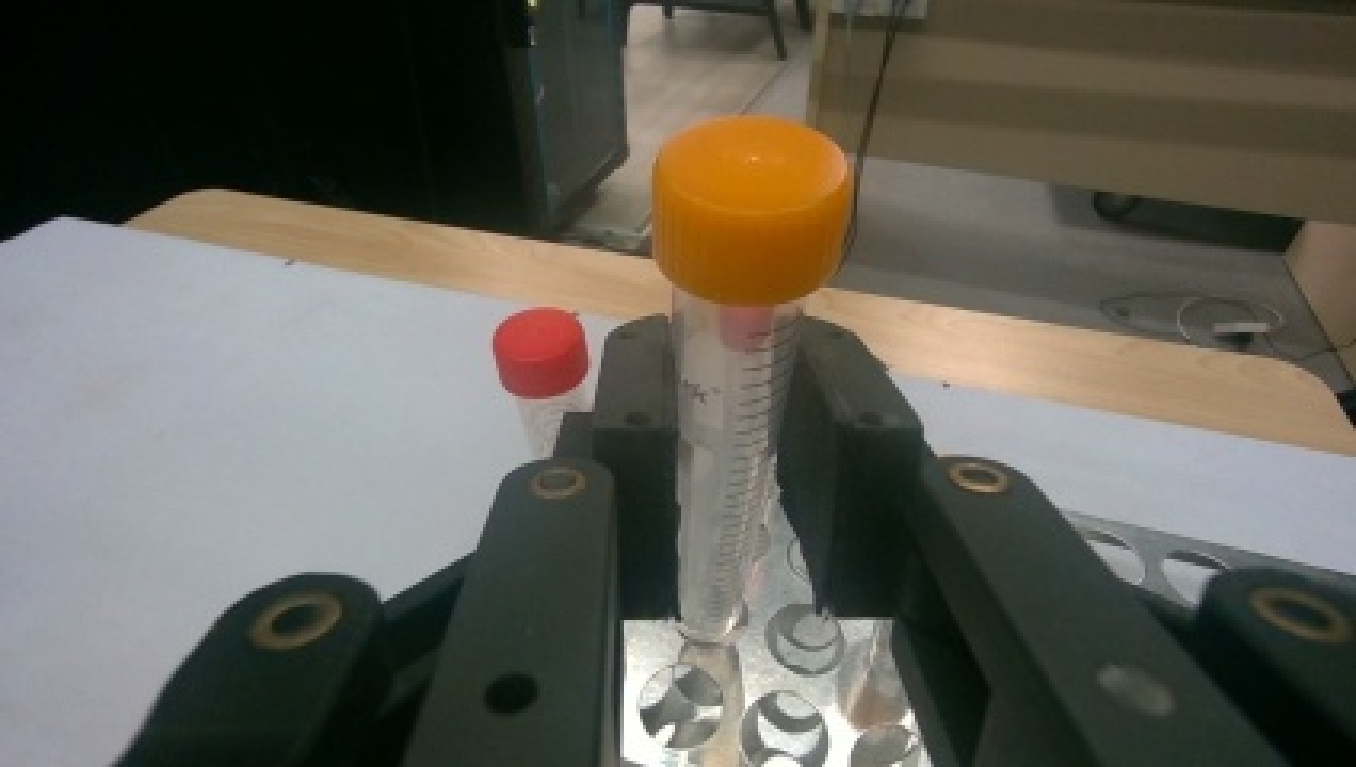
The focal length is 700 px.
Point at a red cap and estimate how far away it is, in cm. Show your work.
Location: (538, 337)
Edge pixels: (495, 362), (583, 344)
Size in pixels = √((583 − 495)² + (362 − 344)²) = 90 px
True size ≈ 2.0 cm
Distance = focal length × true size ÷ size in pixels = 700 × 2.0 ÷ 90 = 15.6 cm
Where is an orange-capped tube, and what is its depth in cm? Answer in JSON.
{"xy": [749, 170], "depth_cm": 6.5}
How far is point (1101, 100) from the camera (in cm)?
124.0
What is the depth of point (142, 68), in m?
1.068
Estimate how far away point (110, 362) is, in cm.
36.4
